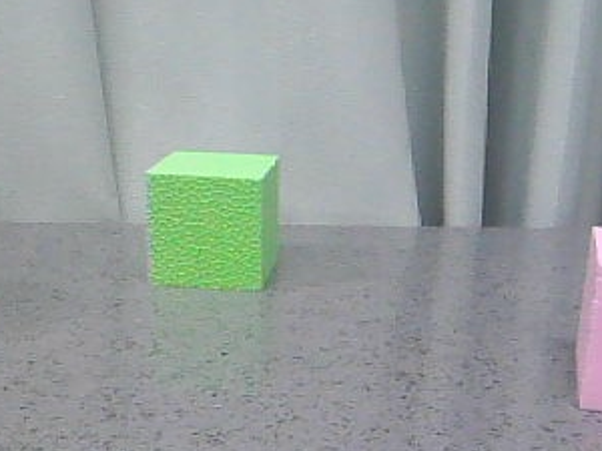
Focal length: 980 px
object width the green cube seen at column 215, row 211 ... 67 millimetres.
